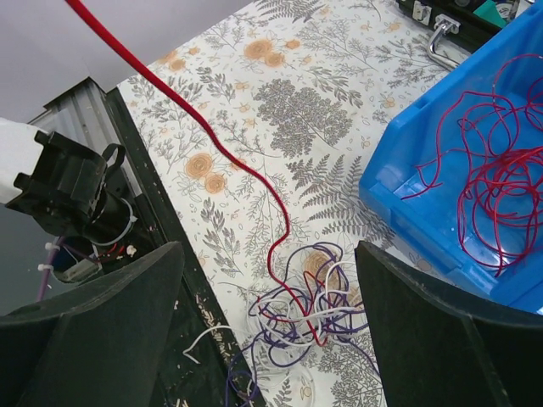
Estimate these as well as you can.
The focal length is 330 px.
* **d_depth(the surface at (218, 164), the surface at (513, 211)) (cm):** 12.0
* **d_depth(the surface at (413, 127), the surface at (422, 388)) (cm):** 19.7
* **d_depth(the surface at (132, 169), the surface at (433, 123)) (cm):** 17.8
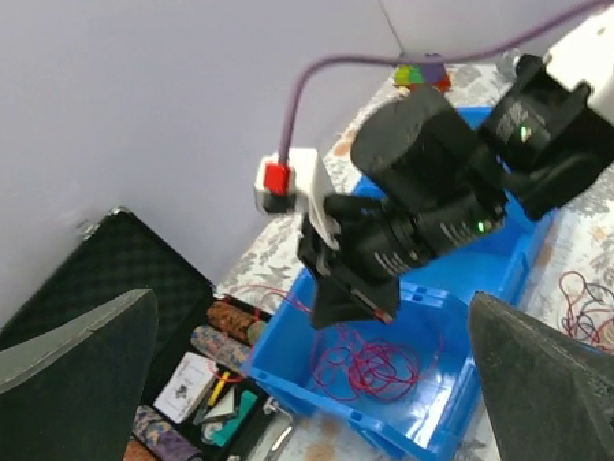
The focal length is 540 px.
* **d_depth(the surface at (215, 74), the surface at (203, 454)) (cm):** 18.7
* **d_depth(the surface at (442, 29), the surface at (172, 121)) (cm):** 20.2
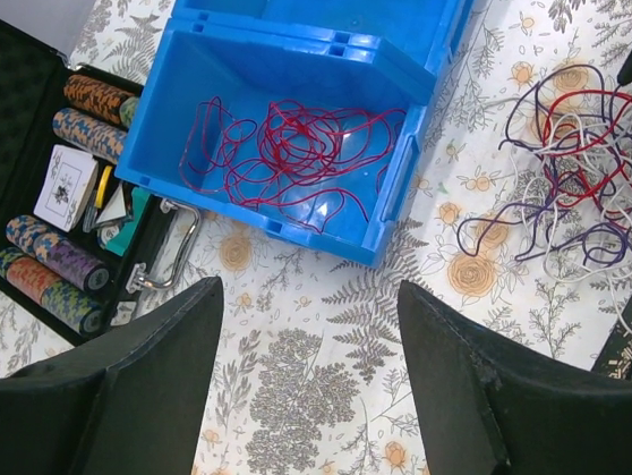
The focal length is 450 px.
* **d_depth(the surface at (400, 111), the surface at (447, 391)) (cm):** 30.0
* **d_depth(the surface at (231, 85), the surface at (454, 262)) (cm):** 8.0
